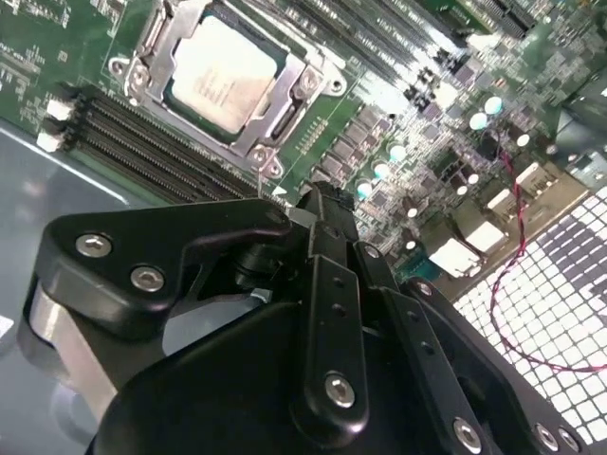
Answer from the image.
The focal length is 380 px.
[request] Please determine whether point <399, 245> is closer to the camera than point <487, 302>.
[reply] Nope
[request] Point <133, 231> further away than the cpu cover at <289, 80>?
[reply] Nope
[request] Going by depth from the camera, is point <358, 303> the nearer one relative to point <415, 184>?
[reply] Yep
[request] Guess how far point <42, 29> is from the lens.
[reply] 17.9 cm
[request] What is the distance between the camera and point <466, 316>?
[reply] 19.2 cm
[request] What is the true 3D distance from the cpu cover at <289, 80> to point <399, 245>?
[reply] 11.8 cm
